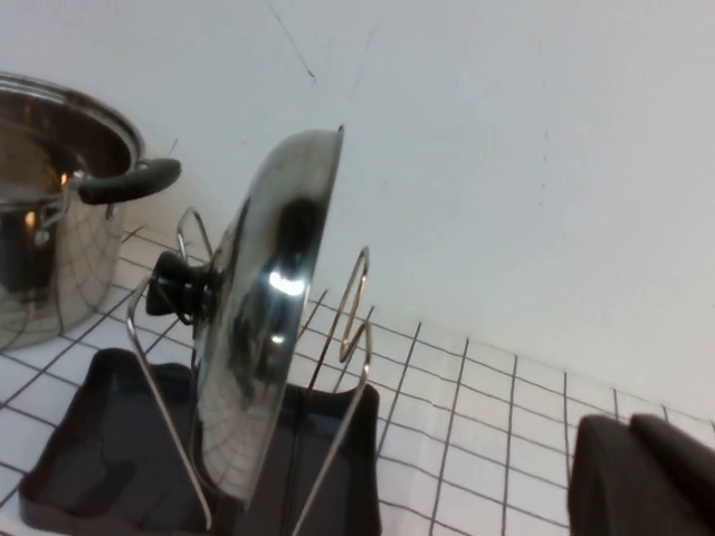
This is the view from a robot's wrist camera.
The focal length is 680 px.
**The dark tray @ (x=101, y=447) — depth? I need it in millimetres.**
Estimated at 444 mm.

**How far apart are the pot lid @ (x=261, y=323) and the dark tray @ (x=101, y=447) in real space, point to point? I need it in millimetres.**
Approximately 206 mm.

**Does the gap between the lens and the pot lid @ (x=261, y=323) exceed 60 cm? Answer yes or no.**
no

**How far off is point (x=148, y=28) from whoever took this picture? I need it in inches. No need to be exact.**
It's roughly 23 in from the lens.

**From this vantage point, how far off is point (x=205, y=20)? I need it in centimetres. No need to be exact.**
Around 57 cm.

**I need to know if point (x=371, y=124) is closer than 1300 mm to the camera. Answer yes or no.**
yes

